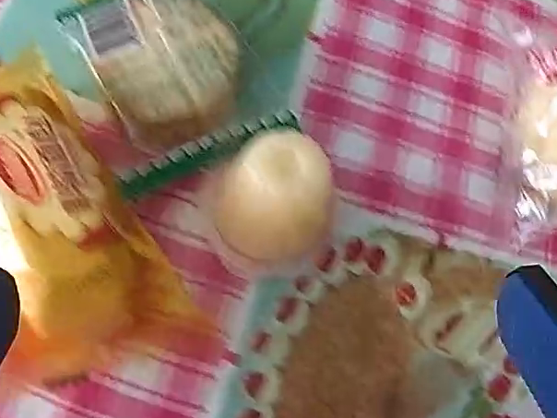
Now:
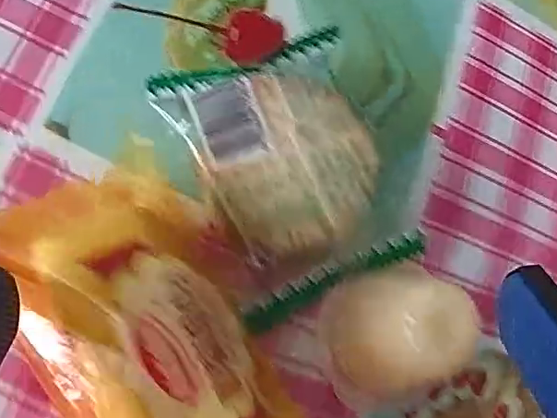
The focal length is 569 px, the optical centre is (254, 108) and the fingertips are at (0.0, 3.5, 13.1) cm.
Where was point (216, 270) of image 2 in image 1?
[104, 150]
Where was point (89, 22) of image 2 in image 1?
out of view
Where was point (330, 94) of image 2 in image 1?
[194, 1]
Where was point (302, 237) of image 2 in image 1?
[167, 109]
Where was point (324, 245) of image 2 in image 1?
[188, 117]
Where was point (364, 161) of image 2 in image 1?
[224, 48]
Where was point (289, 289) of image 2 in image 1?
[166, 160]
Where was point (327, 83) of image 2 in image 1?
out of view
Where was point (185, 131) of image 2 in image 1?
[80, 43]
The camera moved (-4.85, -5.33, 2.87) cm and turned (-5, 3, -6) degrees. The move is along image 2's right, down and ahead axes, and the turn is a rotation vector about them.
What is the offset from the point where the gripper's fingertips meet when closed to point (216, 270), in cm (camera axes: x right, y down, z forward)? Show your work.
Match in image 1: (104, 150)
Lens distortion: small
Corrected for the turn = (104, 150) rotated by (5, -3, 6) degrees = (71, 83)
Disparity in y = 83 - 270 = -187 px
Pixels from centre = 83 - 108 = -25 px
Depth = (focal length · move down - pixels from centre · move ahead) / disparity = (569 · (-5.33) - (-25) · 2.87) / (-187) = (-3032.77 - (-71.75)) / (-187) = -2961.02 / (-187) = 15.8 cm
Right of the camera = (x - centre x) · depth / focal length = (216 - 254) · 15.8 / 569 = -1.1 cm
Down from the camera = (y - centre y) · depth / focal length = (270 - 108) · 15.8 / 569 = 4.5 cm
Offset = (right, down, depth) - fingertips = (-1.1, 4.5, 15.8) - (0.0, 3.5, 13.1) = (-1.1, 1.0, 2.7) cm
Between the fingers? no
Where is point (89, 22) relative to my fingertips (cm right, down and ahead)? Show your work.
Match in image 1: out of view, so can't triangulate
Estimated depth ≈ 17.5 cm
Right of the camera ≈ -5.3 cm
Down from the camera ≈ -2.7 cm
Offset = (right, down, depth) - fingertips = (-5.3, -2.7, 17.5) - (0.0, 3.5, 13.1) = (-5.3, -6.2, 4.4) cm
Between the fingers? no
